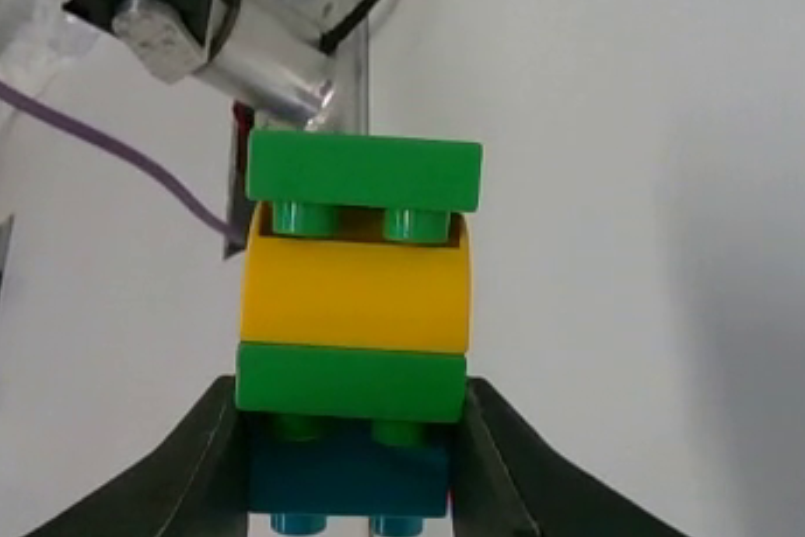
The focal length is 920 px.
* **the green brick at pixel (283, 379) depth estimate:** 12.6 cm
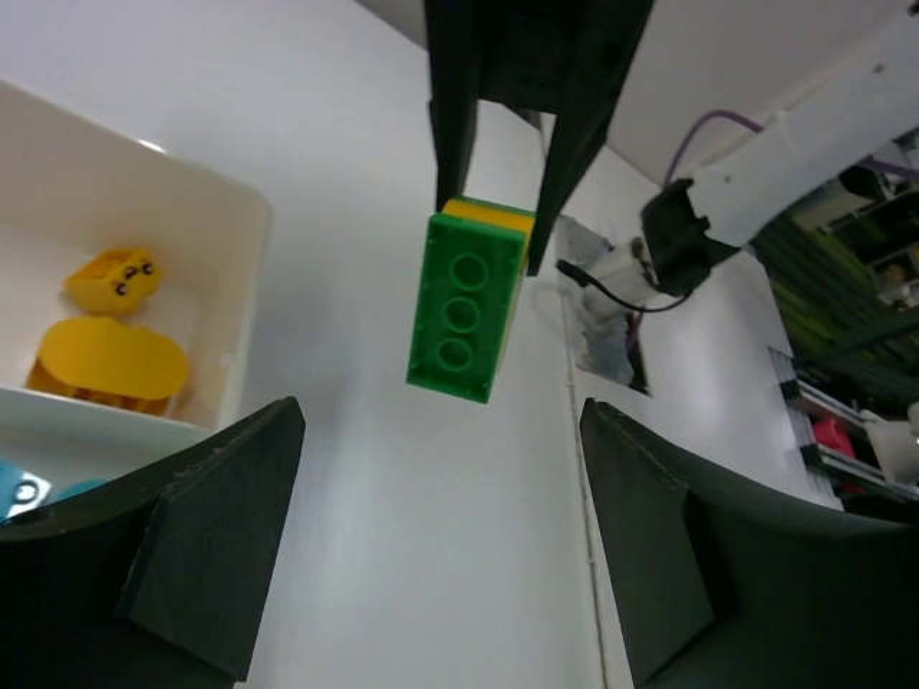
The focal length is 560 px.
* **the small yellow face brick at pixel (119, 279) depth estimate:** 28.4 cm
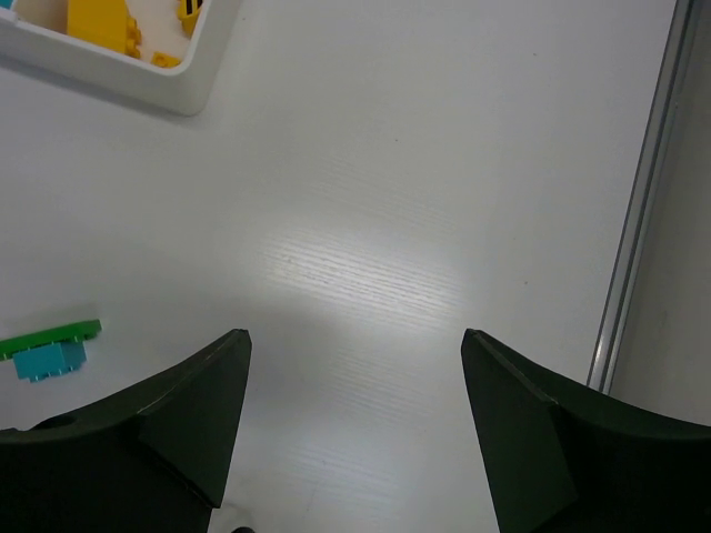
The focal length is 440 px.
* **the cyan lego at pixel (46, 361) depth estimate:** 30.7 cm
